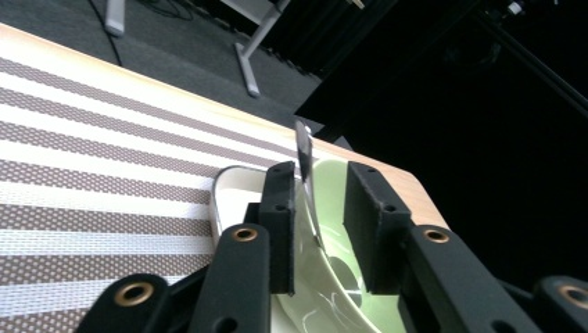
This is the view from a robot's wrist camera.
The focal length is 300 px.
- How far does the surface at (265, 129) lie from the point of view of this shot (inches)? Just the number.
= 12.0
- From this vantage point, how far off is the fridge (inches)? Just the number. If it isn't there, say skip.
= skip
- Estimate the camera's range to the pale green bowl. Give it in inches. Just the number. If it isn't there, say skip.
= 9.2
